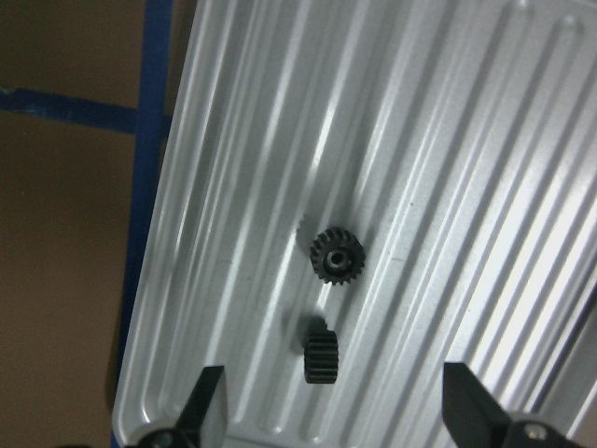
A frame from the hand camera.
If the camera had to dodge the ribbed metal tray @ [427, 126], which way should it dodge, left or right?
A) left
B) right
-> A
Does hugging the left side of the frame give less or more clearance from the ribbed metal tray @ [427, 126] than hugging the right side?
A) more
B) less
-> A
